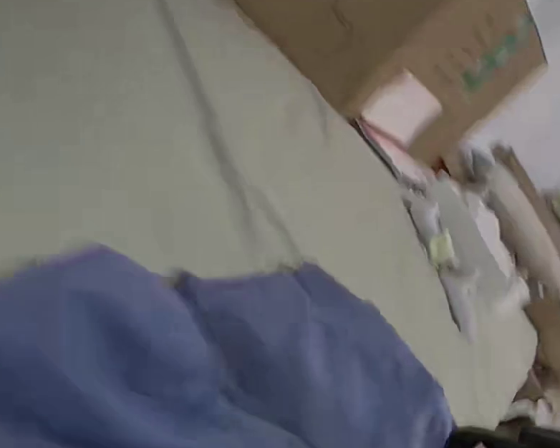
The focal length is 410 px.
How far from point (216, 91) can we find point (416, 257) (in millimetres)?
355

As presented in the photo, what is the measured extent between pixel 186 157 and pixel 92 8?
29.8 centimetres

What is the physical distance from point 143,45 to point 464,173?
115.9 cm

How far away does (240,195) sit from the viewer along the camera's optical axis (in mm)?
363

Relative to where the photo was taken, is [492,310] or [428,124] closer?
[492,310]

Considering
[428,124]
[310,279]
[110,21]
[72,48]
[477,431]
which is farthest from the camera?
[428,124]

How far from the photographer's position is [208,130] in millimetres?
406

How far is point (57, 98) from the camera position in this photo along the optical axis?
0.971 ft

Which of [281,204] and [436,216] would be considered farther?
[436,216]

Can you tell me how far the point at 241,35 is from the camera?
0.766 m

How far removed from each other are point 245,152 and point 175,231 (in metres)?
0.170

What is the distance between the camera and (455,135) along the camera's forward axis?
110.1 cm

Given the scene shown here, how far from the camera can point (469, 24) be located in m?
0.740

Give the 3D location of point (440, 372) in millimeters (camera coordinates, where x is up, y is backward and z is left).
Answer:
(-158, -429, -190)

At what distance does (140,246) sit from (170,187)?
72mm

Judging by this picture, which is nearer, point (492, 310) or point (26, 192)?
point (26, 192)

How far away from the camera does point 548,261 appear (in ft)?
3.736

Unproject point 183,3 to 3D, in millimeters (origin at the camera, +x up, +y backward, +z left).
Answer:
(424, -699, 156)

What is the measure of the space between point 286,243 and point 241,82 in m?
0.304

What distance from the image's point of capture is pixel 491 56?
0.857m

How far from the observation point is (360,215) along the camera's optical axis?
528mm

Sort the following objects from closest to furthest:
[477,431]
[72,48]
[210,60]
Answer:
[477,431] < [72,48] < [210,60]

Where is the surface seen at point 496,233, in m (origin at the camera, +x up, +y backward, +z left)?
(0.002, -0.888, -0.507)
